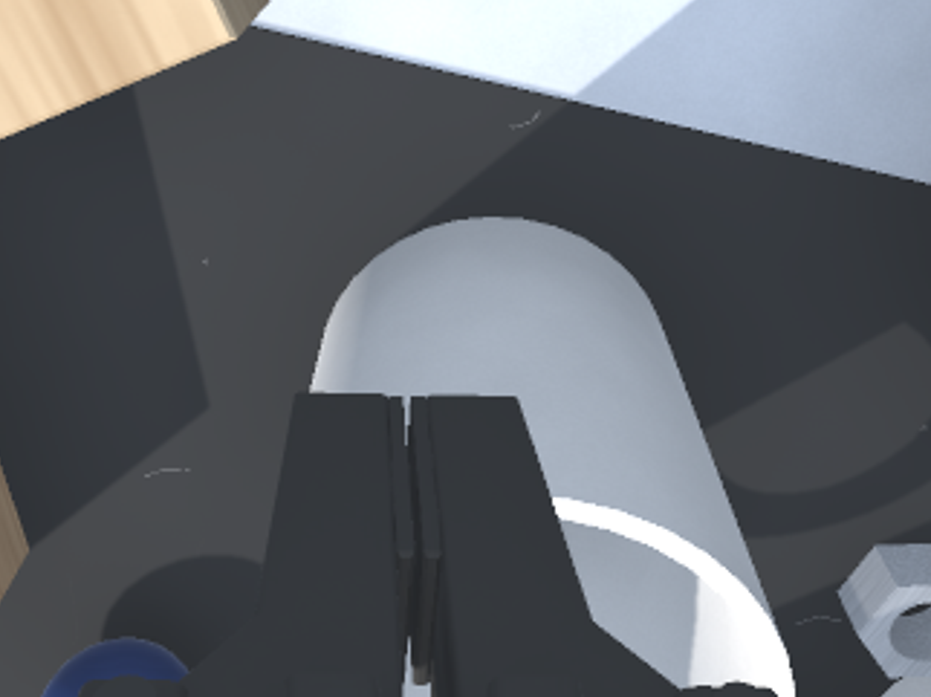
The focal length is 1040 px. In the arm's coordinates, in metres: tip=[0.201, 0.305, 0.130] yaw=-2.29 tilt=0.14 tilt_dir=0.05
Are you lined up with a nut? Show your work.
Nut: pixel (929, 629)
Spot straight below the gripper: (427, 162)
Gap right in the image ≈ 0.119 m
Gap up in the image ≈ -0.101 m
Image right, in the arm's axes = (cos(yaw), sin(yaw)) = (cos(-2.29), sin(-2.29)) = (-0.659, -0.752)
Image up, in the arm's axes = (-sin(yaw), cos(yaw)) = (0.752, -0.659)
Move = gap right * image right + gap up * image up = 0.119 * (-0.659, -0.752) + (-0.101) * (0.752, -0.659) = (-0.154, -0.023) m
New position = tip + move = (0.201, 0.305) + (-0.154, -0.023) = (0.047, 0.282) m
Distance to move = sqrt((-0.154)^2 + (-0.023)^2) = 0.156 m
Lined up (within 0.02 m)? 0.156 >= 0.02, so no
